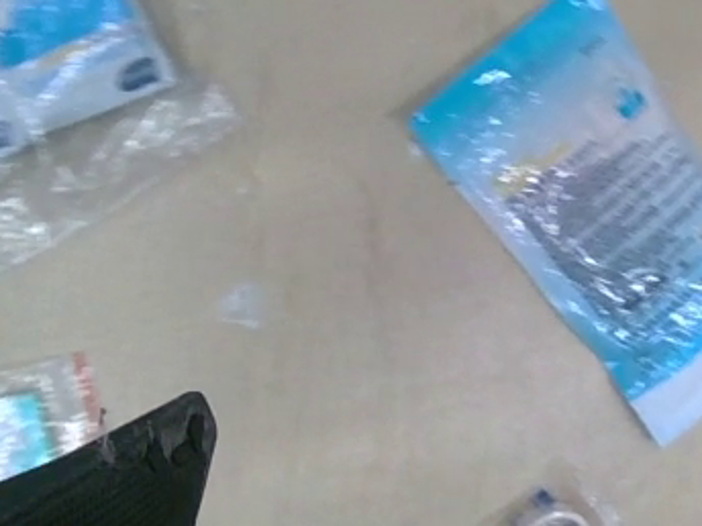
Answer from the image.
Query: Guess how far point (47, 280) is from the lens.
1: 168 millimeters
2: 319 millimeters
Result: 2
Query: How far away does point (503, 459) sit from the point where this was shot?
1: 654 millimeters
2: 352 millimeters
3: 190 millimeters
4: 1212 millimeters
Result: 2
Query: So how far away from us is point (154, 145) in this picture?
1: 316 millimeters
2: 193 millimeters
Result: 1
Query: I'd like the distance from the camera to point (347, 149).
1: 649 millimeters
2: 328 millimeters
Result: 2
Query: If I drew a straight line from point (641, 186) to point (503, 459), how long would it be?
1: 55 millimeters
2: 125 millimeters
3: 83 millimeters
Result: 2
